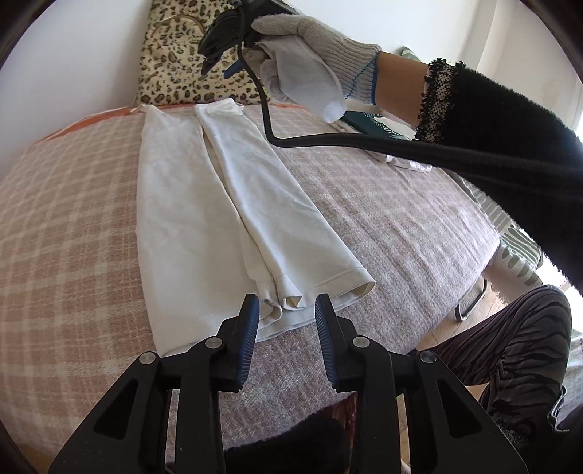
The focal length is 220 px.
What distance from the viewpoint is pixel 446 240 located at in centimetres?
29.3

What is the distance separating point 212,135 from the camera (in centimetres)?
28.9

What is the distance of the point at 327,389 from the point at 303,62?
26.3 cm

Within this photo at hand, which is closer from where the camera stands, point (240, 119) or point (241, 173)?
point (241, 173)

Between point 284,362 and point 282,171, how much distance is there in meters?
0.219

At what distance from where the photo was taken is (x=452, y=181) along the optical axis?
555mm

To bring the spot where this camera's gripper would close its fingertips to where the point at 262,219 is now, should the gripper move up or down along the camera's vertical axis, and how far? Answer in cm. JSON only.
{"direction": "up", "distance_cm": 5.6}

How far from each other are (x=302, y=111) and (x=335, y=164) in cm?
30.5

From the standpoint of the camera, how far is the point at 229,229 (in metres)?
0.193

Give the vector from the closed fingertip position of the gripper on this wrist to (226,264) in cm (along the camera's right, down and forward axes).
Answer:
(-4.7, -1.7, 3.9)

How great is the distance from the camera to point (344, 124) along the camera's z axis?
1.512 ft

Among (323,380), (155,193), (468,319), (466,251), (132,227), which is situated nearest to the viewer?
(323,380)

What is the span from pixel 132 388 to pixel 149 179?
226mm

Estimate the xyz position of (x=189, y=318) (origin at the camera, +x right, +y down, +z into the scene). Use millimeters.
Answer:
(-65, 50, 132)

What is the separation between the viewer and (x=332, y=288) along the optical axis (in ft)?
0.540

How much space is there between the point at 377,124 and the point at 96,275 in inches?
23.62

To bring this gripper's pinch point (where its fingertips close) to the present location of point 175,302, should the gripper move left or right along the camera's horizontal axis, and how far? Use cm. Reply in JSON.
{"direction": "left", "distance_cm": 7.7}

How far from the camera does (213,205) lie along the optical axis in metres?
0.208

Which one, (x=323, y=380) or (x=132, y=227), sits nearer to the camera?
(x=323, y=380)

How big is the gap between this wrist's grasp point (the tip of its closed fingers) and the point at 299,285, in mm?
35

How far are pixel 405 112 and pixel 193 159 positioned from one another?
0.240 m

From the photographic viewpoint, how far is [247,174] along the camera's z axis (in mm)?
255

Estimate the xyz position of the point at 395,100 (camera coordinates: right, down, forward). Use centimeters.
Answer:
(9.0, -11.9, 14.4)

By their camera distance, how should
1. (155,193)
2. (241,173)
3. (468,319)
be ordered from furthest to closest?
(468,319) > (241,173) > (155,193)

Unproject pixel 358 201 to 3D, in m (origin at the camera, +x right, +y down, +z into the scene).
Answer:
(0.093, -0.053, 0.282)

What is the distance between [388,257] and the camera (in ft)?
0.746

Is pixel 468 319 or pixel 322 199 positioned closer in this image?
pixel 322 199
